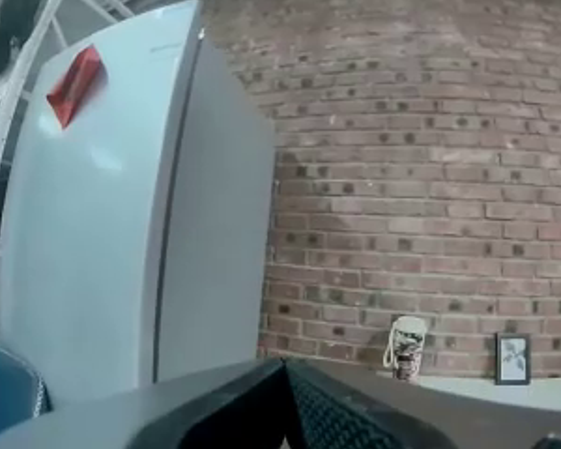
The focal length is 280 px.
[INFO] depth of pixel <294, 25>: 1.020 m
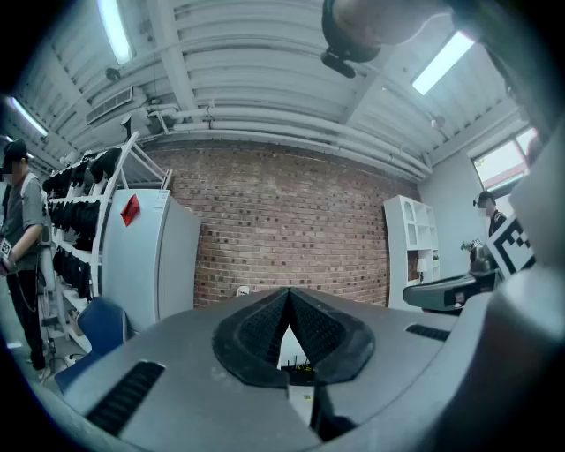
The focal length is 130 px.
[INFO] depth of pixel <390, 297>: 1.223 m
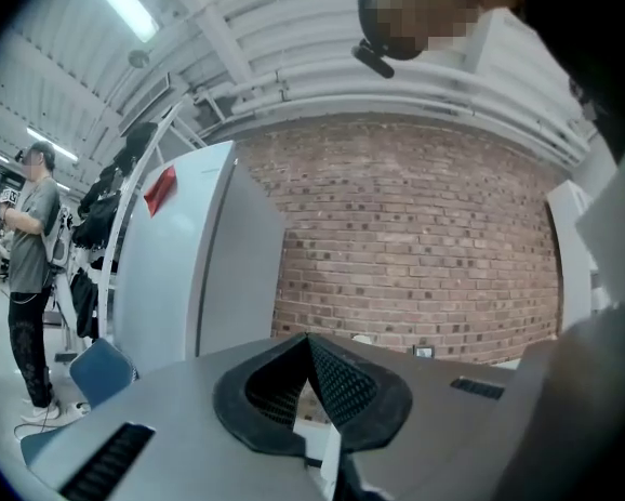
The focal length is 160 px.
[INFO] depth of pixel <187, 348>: 0.271 m
